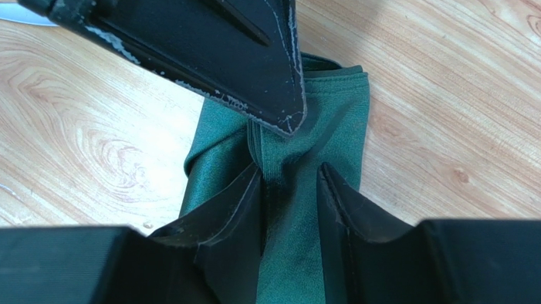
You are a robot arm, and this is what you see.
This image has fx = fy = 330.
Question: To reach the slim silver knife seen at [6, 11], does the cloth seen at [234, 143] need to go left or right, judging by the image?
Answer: Left

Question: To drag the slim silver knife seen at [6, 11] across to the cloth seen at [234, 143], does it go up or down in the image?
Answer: Down

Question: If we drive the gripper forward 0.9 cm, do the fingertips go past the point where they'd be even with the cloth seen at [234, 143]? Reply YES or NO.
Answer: NO

